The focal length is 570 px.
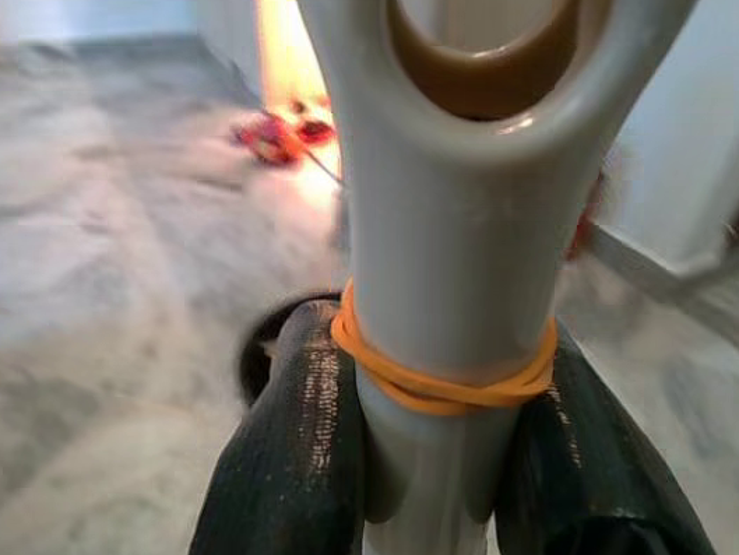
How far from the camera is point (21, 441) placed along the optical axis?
0.945 m

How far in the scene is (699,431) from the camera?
100.9 centimetres

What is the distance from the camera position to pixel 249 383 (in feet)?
2.411

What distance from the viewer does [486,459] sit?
0.224 ft

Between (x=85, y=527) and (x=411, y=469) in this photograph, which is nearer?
(x=411, y=469)

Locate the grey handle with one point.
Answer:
(447,294)

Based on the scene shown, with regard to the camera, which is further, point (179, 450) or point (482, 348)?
point (179, 450)

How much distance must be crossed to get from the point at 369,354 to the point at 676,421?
1147 mm

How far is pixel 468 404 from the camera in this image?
0.060m

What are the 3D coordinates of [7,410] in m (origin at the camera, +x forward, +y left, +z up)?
(0.990, 0.629, -0.231)

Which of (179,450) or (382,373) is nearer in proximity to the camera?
(382,373)

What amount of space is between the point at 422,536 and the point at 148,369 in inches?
43.27

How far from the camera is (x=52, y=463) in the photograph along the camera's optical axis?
91.6 cm

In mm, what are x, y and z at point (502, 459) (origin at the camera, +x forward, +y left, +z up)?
(71, -17, -23)

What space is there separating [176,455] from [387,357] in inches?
38.21

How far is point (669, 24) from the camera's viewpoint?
6.8cm

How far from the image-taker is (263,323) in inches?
31.29
